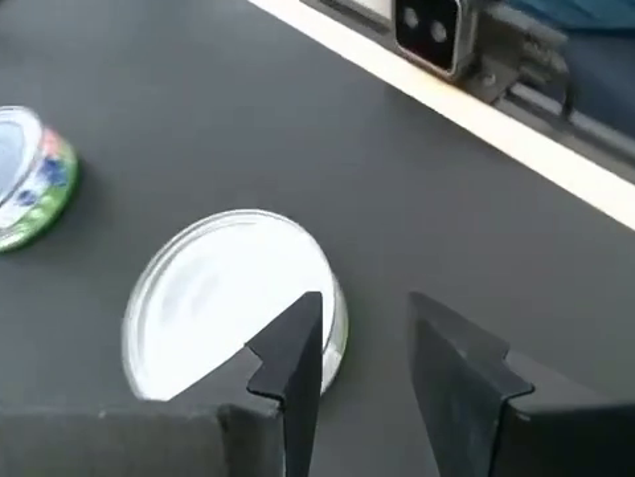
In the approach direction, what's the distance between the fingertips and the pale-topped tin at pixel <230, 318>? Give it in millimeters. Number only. 45
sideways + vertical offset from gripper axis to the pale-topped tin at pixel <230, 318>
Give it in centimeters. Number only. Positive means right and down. [-4.5, 2.6]
